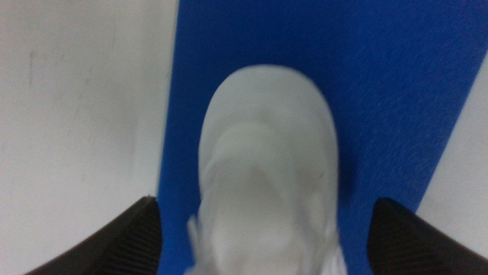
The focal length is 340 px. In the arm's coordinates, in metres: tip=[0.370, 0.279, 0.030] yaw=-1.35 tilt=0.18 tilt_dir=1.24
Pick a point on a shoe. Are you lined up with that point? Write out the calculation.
Shoe: pixel (266, 153)
Where the gripper would land: (260, 232)
Offset right in the picture ≈ 0.002 m
Offset up in the picture ≈ 0.026 m
Picture right, in the arm's axes = (cos(yaw), sin(yaw)) = (cos(-1.35), sin(-1.35)) = (0.219, -0.976)
Picture up, in the arm's axes = (-sin(yaw), cos(yaw)) = (0.976, 0.219)
Move = offset right × picture right + offset up × picture up = 0.002 × (0.219, -0.976) + 0.026 × (0.976, 0.219) = (0.026, 0.004) m
Goal = tip + move = (0.370, 0.279) + (0.026, 0.004) = (0.396, 0.283) m
Distance to move = √(0.026² + 0.004²) = 0.026 m
Lined up (within 0.02 m)? 0.026 ≥ 0.02, so no
